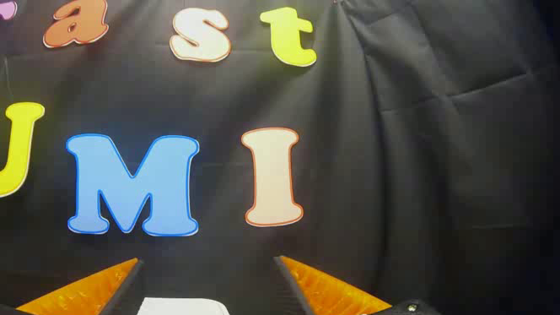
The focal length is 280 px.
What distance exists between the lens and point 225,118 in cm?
71.9

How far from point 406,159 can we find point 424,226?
0.250 meters

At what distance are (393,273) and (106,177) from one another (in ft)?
3.008

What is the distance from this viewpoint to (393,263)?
78.4 cm

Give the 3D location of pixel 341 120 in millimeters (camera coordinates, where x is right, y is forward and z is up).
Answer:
(208, 873, 134)

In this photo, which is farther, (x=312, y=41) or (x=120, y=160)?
(x=312, y=41)

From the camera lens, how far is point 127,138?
1.961 feet

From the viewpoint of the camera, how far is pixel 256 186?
0.723 m

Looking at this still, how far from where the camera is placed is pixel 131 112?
2.000 feet

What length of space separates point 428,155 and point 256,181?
0.550m

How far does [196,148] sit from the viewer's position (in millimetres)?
669

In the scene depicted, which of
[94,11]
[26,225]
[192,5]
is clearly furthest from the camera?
[192,5]

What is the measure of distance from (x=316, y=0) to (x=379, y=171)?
81.6cm

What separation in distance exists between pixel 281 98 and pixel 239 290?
25.28 inches

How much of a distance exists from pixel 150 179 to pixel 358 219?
64.7 cm

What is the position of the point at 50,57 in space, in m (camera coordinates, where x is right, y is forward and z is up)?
(-0.599, 0.488, 0.313)

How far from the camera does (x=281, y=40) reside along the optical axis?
2.777 feet

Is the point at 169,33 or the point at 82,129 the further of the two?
the point at 169,33

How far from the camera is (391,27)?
2.932ft

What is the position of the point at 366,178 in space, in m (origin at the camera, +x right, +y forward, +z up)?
(0.290, 0.870, -0.079)

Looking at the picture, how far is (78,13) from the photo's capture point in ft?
1.765

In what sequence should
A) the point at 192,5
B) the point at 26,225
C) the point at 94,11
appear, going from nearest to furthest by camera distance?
the point at 26,225 → the point at 94,11 → the point at 192,5
